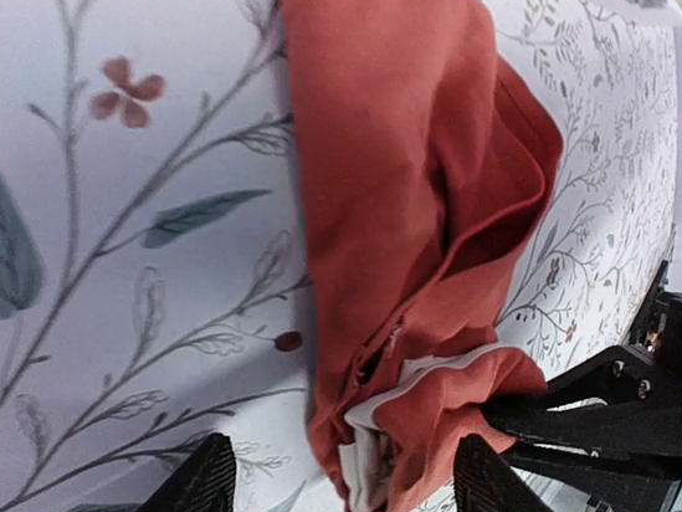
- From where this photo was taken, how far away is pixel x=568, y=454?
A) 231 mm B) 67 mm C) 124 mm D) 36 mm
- C
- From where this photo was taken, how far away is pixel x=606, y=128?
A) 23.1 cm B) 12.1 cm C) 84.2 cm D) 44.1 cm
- A
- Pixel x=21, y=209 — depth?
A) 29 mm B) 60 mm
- B
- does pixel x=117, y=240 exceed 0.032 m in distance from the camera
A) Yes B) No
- A
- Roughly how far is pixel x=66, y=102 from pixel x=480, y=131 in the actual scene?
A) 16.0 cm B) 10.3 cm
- B
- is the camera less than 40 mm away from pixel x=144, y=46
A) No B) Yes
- A
